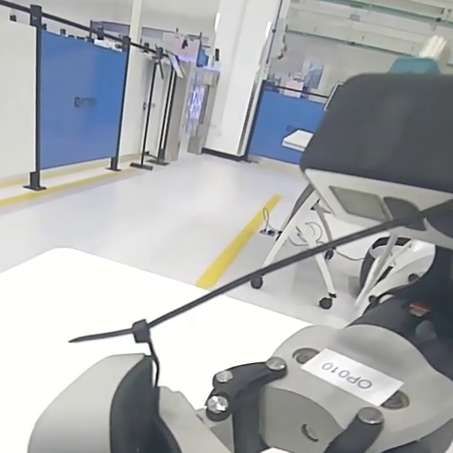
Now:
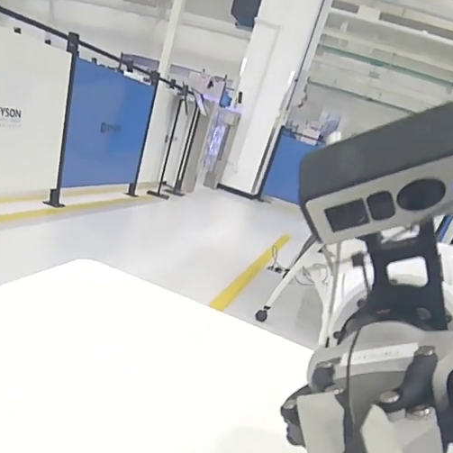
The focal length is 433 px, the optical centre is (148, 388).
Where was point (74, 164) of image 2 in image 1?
[51, 143]
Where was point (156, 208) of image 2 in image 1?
[140, 181]
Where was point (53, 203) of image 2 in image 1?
[34, 186]
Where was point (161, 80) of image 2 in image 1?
[133, 45]
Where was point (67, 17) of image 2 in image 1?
out of view
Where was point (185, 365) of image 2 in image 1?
[167, 354]
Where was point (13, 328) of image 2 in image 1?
out of view
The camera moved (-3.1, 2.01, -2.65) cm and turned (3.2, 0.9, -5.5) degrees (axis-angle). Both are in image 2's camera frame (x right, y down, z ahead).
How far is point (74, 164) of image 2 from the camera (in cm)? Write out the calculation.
Same point in image 1: (51, 143)
Lens distortion: too large to triangulate
Depth ~ 332.3 cm
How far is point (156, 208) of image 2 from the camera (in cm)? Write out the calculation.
Same point in image 1: (140, 181)
Lens distortion: small
Corrected for the turn = (140, 181) rotated by (-3.2, -0.9, 5.5) degrees = (152, 210)
Shift in x = 152 - 156 = -4 px, too small to triangulate
Depth ~ 411.6 cm
